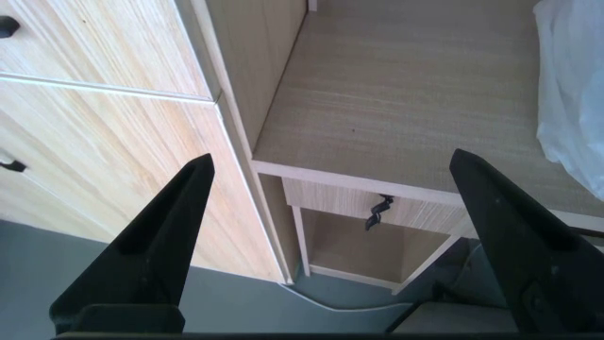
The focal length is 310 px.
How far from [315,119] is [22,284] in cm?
121.8

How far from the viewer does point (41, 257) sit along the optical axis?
3.512ft

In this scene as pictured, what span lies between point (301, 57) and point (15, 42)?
335 millimetres

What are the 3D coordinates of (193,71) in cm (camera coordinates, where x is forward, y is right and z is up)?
(25.3, -8.9, 8.8)

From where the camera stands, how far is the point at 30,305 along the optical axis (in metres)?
0.995

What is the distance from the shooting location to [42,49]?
264mm

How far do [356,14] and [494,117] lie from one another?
0.958ft

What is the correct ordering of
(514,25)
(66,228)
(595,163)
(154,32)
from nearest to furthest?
(154,32) < (595,163) < (514,25) < (66,228)

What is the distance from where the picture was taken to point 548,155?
35.7 centimetres

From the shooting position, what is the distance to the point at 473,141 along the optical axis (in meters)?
0.385

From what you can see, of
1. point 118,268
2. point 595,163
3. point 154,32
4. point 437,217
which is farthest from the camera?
point 437,217

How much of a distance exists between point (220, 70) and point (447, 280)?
3.192ft

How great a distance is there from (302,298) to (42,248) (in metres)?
0.927

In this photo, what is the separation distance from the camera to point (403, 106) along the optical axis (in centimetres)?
41.8

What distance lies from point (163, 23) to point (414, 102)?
0.327m

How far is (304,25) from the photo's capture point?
1.702 feet

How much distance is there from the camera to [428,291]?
3.129 feet

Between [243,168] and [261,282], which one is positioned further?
[261,282]

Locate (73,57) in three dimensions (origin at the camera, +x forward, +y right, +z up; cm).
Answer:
(26.5, -19.9, 10.5)

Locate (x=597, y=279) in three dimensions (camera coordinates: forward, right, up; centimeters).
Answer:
(7.1, 6.9, -2.4)

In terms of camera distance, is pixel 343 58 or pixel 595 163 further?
pixel 343 58

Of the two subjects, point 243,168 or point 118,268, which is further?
point 243,168

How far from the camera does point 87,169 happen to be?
1.519 feet
